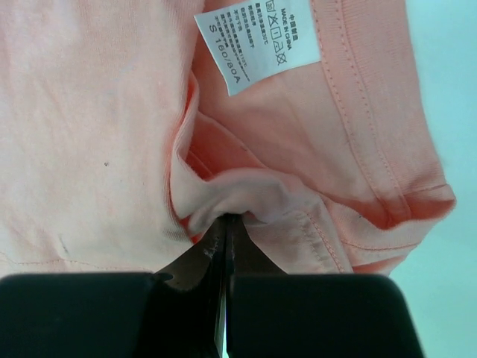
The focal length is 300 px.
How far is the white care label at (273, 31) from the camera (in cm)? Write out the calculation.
Actual size: about 3.8 cm
Endpoints: (212, 56), (311, 16)
Size in the image = sqrt((311 - 212)^2 + (56 - 16)^2) = 107 px
Distance = focal length * actual size / size in the image = 300 * 3.8 / 107 = 10.7 cm
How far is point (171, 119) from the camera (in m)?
0.12
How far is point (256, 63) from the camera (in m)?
0.11
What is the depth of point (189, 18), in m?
0.10
